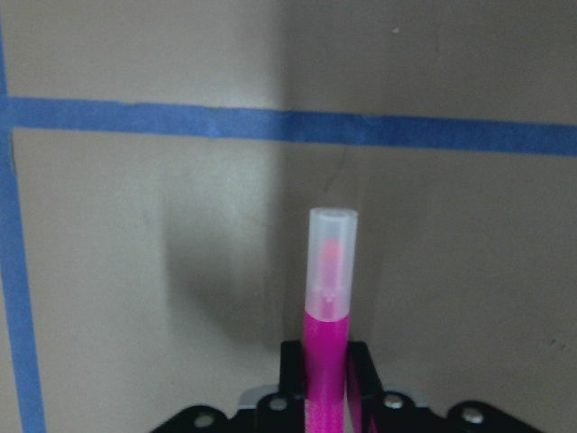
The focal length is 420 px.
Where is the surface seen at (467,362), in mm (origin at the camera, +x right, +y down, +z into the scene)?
(67, 55, 158)

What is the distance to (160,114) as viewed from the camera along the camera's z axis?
0.452ft

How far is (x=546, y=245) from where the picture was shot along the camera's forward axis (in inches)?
5.76

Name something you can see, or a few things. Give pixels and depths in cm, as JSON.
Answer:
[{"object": "pen", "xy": [325, 324], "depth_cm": 14.5}]

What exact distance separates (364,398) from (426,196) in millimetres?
68

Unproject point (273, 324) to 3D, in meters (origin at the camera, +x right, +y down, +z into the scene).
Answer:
(-0.006, 0.040, 0.156)

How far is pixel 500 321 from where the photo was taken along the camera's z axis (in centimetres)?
15.4

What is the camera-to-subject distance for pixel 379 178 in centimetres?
14.2

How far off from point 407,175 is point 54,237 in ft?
0.413

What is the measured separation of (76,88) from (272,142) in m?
0.066

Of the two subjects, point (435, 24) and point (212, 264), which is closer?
point (435, 24)

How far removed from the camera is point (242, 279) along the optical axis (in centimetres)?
15.2

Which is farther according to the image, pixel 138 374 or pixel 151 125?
pixel 138 374

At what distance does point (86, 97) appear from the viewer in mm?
137

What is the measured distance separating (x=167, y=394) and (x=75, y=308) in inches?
1.91

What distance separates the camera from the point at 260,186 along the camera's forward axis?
0.470 feet

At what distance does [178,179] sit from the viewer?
143 mm
